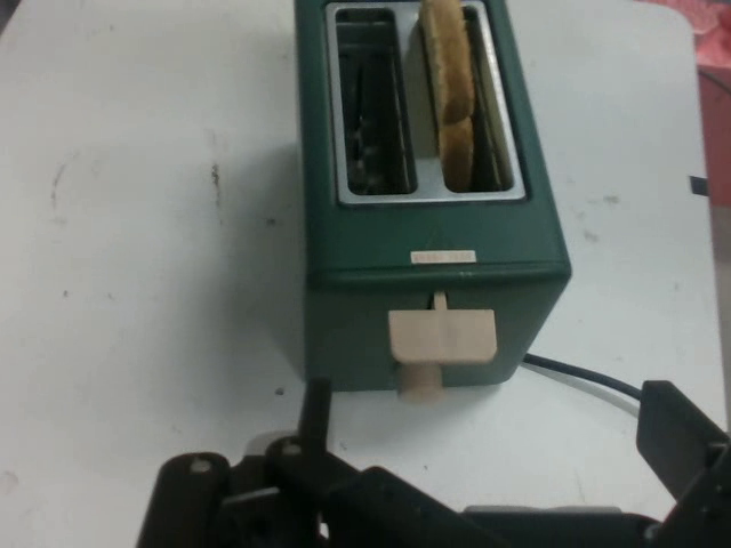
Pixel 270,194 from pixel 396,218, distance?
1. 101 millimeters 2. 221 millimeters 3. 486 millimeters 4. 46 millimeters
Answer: 2
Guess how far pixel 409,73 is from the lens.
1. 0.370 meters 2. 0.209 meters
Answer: 1
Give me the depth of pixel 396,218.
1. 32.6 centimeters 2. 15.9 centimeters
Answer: 1
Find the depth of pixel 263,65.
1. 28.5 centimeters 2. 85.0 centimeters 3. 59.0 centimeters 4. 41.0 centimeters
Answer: 3
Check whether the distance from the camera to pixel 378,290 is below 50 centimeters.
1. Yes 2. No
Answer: 1
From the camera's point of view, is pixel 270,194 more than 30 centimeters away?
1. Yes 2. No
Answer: 1
